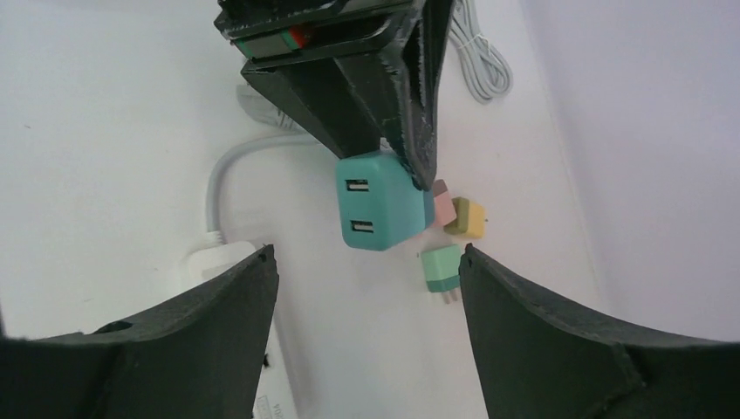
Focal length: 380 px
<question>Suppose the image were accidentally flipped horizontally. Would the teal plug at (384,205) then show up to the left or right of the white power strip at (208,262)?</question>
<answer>Left</answer>
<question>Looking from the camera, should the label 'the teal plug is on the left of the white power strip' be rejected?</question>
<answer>Yes</answer>
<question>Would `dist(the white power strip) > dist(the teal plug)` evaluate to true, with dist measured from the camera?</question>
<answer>Yes</answer>
